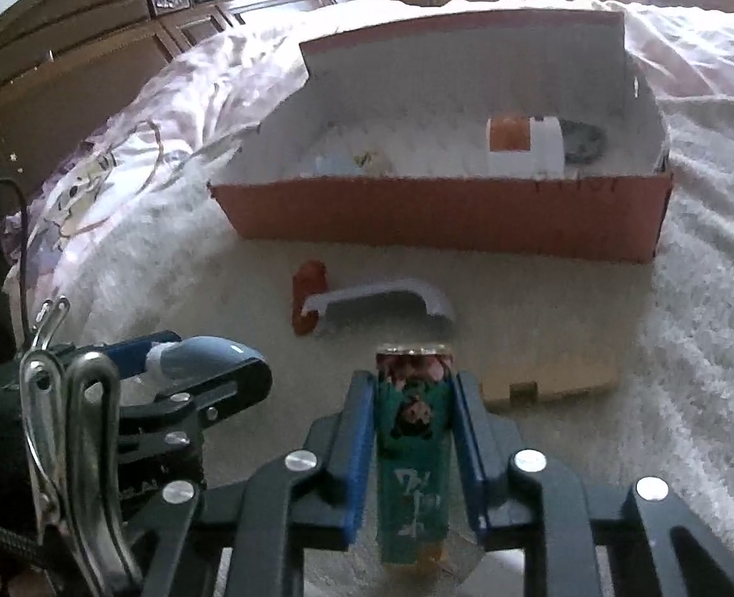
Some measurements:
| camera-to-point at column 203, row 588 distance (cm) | 5.8 |
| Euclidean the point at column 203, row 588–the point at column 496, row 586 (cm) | 9.0 |
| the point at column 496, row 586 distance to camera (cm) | 10.0 |
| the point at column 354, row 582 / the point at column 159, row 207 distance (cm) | 35.5 |
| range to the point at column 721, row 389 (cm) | 11.6 |
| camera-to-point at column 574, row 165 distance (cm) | 22.4 |
